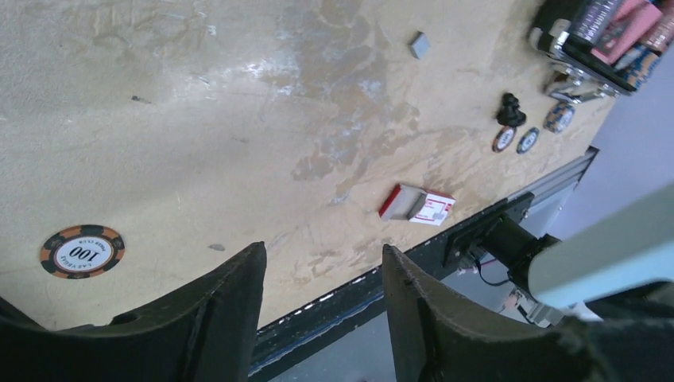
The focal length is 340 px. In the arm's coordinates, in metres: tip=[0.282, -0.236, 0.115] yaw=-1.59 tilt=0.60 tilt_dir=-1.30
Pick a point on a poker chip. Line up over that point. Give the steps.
Poker chip: pixel (83, 251)
Where the gripper would land: (236, 142)
Offset right in the image: about -0.102 m
Offset up in the image: about -0.041 m
Image right, in the arm's axes = (cos(yaw), sin(yaw)) = (cos(-1.59), sin(-1.59)) = (-0.019, -1.000)
Image up, in the arm's axes = (-sin(yaw), cos(yaw)) = (1.000, -0.019)
Move = offset right * image right + offset up * image up = -0.102 * (-0.019, -1.000) + (-0.041) * (1.000, -0.019) = (-0.039, 0.103) m
Target = tip + move = (0.282, -0.236) + (-0.039, 0.103) = (0.243, -0.133) m
Distance to move = sqrt((-0.039)^2 + 0.103^2) = 0.110 m
Lined up to begin with (within 0.02 m)? 0.110 >= 0.02, so no
